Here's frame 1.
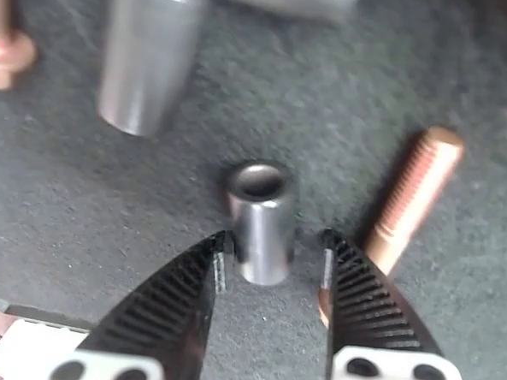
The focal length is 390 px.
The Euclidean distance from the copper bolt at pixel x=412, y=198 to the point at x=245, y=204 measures 0.046 metres.
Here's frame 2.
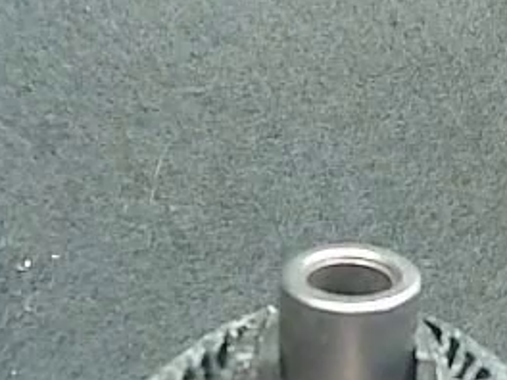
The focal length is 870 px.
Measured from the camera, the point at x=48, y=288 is 0.182 metres away.
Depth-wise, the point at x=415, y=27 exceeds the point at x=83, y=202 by 0.051 metres.
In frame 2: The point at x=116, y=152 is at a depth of 0.196 metres.
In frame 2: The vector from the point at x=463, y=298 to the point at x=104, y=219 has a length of 0.095 metres.
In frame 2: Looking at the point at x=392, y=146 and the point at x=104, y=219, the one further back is the point at x=392, y=146.
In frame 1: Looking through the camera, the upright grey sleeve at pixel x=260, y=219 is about 0.114 metres away.
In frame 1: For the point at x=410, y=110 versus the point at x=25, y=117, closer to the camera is the point at x=410, y=110.
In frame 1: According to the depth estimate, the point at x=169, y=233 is 0.145 metres from the camera.
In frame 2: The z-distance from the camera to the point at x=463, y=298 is 0.224 metres.
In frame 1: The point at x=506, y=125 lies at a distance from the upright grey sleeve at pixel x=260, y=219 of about 0.067 metres.
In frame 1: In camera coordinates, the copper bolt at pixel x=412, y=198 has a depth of 0.108 metres.
